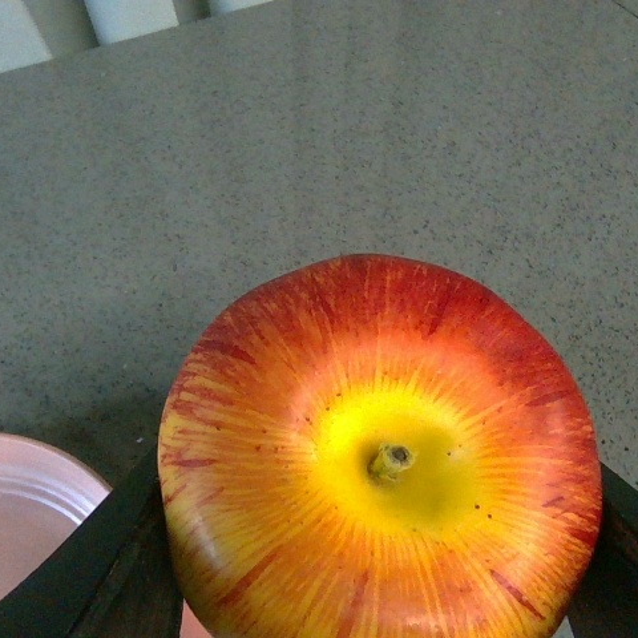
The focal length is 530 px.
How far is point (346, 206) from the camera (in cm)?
34.5
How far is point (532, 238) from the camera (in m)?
0.325
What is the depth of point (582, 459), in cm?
7.4
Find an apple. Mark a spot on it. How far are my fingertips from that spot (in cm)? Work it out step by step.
Where the fingertips would meet: at (351, 438), depth: about 10.2 cm
Apple: at (380, 468), depth: about 7.3 cm
Ahead = object depth - fingertip depth = 7.3 - 10.2 = -2.9 cm
Right of the fingertips: about 0.2 cm
Down from the fingertips: about -0.2 cm
Straight-line distance = sqrt(ahead^2 + right^2 + down^2) = sqrt((-2.9)^2 + 0.2^2 + (-0.2)^2) = 2.9 cm
